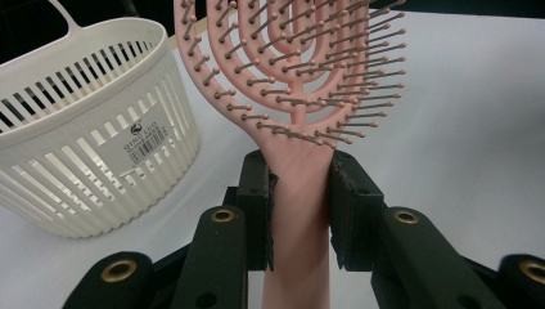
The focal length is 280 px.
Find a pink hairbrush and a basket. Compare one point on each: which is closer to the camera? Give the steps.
Pink hairbrush: at (296, 44), depth ~ 8.4 cm
Basket: at (99, 135), depth ~ 16.3 cm
Comparison: 8.4 < 16.3
Closer: pink hairbrush
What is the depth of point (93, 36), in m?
0.234
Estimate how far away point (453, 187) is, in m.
0.200
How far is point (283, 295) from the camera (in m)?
0.089
